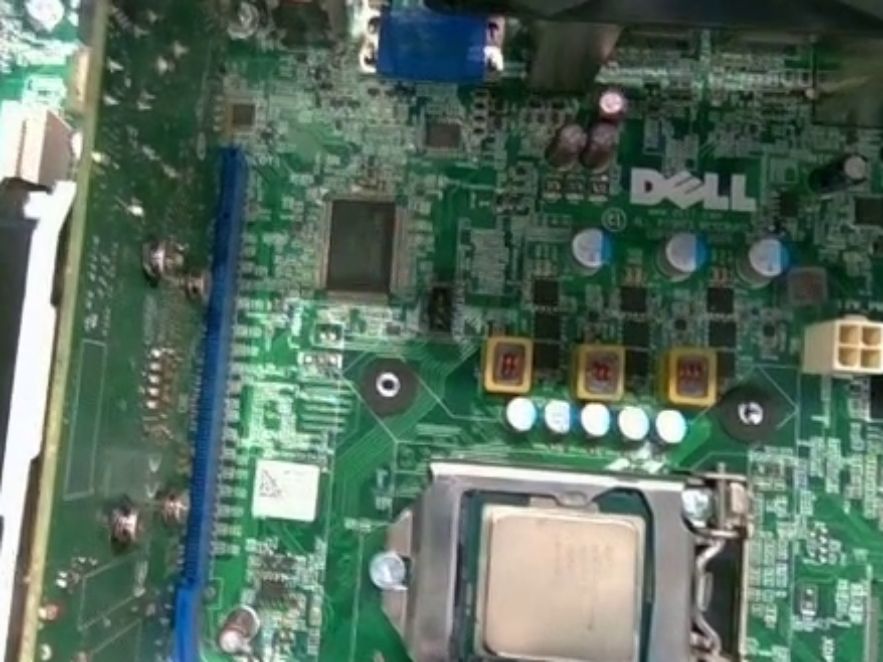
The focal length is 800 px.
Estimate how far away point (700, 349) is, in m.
0.16
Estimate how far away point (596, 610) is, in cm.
15.7
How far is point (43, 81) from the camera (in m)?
0.18
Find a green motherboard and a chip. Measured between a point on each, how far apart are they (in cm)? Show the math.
Green motherboard: at (463, 304), depth ≈ 16.9 cm
Chip: at (357, 250), depth ≈ 17.0 cm
Difference in the image plane ≈ 2.5 cm
Depth difference = 17.0 - 16.9 = 0.1 cm
Distance = sqrt(difference in the image plane^2 + depth difference^2) = sqrt(2.5^2 + 0.1^2) = 2.5 cm
